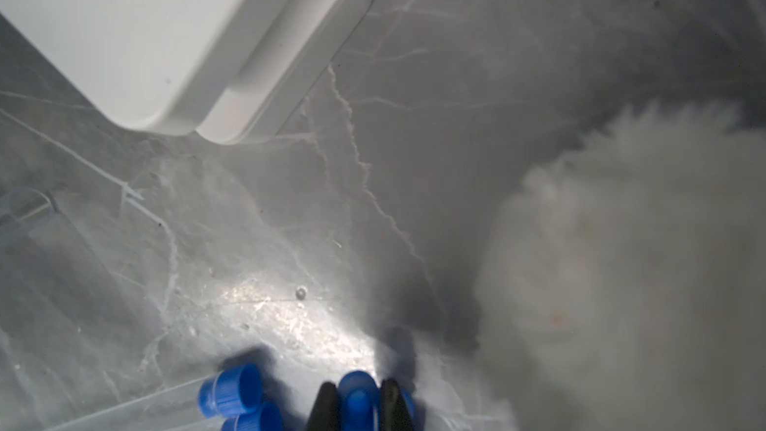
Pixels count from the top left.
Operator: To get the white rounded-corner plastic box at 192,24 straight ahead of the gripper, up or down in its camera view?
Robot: up
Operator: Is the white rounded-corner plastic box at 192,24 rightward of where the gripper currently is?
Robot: nope
